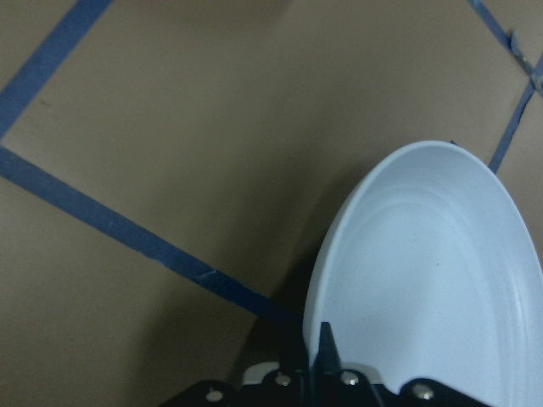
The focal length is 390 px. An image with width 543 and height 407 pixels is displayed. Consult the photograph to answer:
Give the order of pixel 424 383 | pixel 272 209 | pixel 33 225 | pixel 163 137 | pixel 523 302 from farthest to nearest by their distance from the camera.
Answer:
pixel 523 302, pixel 272 209, pixel 163 137, pixel 33 225, pixel 424 383

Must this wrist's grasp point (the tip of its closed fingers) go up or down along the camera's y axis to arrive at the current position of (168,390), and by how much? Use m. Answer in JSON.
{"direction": "down", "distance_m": 0.028}

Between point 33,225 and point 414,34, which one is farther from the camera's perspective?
point 414,34

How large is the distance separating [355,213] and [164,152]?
92mm

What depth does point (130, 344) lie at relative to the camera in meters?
0.173

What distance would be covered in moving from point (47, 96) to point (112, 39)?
0.117ft

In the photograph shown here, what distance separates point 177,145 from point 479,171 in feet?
0.510

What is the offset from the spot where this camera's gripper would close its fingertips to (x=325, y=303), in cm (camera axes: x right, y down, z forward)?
(1.1, -1.2, 2.1)

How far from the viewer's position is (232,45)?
188mm

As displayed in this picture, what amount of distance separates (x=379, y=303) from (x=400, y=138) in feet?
0.324

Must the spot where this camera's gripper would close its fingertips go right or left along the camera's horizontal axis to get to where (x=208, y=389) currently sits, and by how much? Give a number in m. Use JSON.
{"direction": "left", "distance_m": 0.030}

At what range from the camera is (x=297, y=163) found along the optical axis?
0.206 metres

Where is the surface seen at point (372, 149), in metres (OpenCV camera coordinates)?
(0.057, -0.032, 0.226)

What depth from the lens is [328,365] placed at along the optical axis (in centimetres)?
12.2

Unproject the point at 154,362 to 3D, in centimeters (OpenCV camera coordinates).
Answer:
(-5.4, 7.1, 17.8)

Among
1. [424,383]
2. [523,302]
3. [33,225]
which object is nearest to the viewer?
[424,383]

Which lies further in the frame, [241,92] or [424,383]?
[241,92]

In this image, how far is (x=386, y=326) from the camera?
0.663 feet

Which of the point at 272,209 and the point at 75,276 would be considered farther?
the point at 272,209

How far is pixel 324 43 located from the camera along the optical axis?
8.24 inches

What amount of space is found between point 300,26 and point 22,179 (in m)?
0.147

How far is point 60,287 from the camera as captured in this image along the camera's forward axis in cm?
16.1

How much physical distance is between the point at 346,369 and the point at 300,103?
0.134 meters

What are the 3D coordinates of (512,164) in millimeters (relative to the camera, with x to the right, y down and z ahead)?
(171, -29, 282)

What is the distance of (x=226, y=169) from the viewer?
0.189 m

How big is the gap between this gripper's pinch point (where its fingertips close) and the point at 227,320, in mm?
48

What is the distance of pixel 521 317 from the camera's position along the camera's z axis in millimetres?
235
